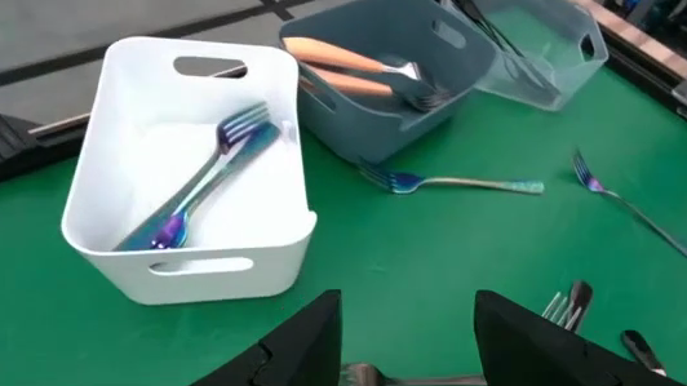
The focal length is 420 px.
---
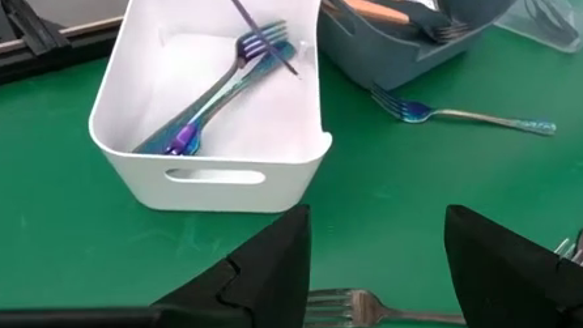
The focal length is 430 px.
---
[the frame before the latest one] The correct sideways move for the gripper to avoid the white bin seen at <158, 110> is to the right.
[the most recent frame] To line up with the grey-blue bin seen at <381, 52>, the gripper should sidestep right.
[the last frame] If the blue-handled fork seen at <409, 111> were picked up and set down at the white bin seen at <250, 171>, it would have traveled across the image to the left.
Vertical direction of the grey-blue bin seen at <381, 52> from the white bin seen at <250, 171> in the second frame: up
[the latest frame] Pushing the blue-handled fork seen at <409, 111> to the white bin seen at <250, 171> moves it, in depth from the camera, closer
